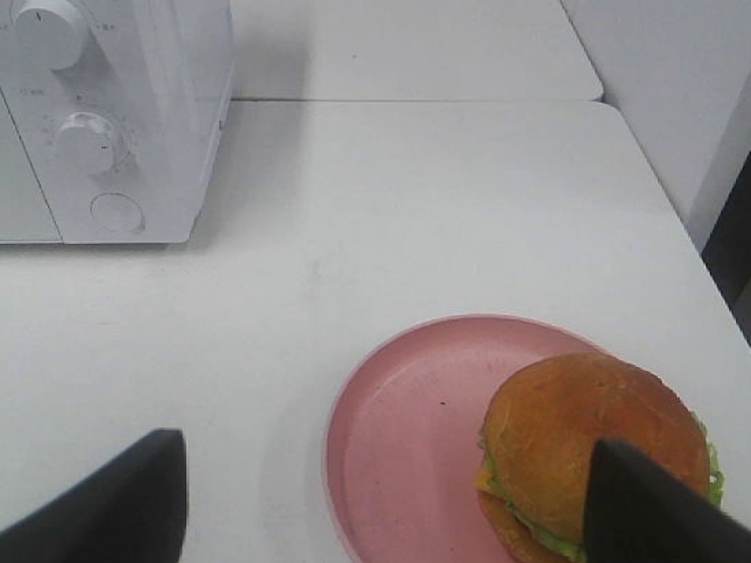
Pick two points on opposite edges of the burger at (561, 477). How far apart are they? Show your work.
True size: about 11.4 cm
Opposite edges: (492, 528), (676, 395)
Size in the image = sqrt((676 - 492)^2 + (528 - 395)^2) = 227 px
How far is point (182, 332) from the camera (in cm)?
47.7
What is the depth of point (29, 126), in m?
0.45
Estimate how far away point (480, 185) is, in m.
0.61
